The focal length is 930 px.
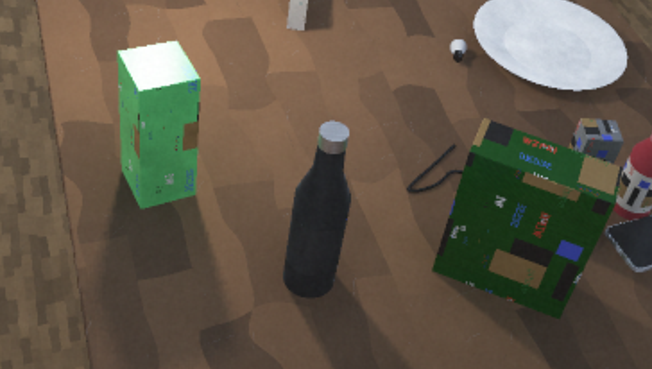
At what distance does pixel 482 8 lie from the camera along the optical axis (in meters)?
1.48

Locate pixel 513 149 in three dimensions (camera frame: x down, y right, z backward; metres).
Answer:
(-0.037, 0.201, -0.980)

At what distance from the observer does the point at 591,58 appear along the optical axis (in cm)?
145.5

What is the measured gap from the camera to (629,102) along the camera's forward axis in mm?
1392

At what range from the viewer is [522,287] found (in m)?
1.07

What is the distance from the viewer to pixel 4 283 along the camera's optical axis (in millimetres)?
2059

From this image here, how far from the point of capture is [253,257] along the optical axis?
1.09 meters

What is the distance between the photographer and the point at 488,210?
1.01 metres

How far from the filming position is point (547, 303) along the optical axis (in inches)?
42.21

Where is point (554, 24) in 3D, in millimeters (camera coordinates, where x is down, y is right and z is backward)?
(-267, 380, -1509)

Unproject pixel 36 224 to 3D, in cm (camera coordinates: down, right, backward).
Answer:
(9.0, -65.4, -218.1)

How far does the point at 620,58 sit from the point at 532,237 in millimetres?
554

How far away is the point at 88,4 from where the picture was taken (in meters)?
1.39
